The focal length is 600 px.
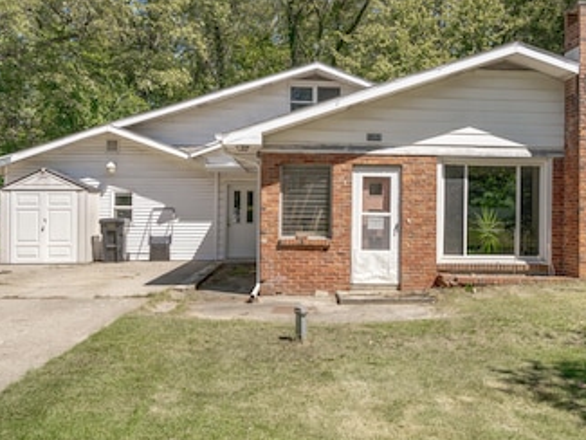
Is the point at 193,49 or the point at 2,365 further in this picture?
the point at 193,49

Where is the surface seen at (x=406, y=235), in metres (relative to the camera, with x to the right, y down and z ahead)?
(2.08, 0.27, 10.73)

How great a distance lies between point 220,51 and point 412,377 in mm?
25787

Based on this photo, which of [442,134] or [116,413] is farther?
[442,134]

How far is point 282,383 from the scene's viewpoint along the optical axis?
582 cm

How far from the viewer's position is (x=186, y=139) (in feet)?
63.6

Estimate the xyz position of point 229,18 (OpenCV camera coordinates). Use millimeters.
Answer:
(-2987, -9725, 28806)

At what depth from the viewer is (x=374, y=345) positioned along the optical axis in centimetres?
719

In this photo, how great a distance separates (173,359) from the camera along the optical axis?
6.69m

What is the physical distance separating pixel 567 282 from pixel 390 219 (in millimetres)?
3279

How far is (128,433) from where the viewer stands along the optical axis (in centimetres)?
460

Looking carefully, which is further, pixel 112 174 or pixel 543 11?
pixel 543 11

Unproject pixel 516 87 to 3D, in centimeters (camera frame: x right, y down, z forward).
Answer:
(418, -247, 1080)

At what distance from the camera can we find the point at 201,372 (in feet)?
20.4

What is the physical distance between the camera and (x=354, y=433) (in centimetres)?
457

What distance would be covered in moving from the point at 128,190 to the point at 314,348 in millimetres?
12716

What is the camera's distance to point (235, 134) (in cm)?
1037

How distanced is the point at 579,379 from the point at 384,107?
6242mm

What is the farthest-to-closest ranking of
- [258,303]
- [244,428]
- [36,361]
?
[258,303] → [36,361] → [244,428]

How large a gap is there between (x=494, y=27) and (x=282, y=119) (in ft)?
61.9

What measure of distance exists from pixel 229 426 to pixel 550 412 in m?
2.63

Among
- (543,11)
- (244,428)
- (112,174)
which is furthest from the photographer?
(543,11)

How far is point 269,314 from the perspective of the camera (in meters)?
9.17
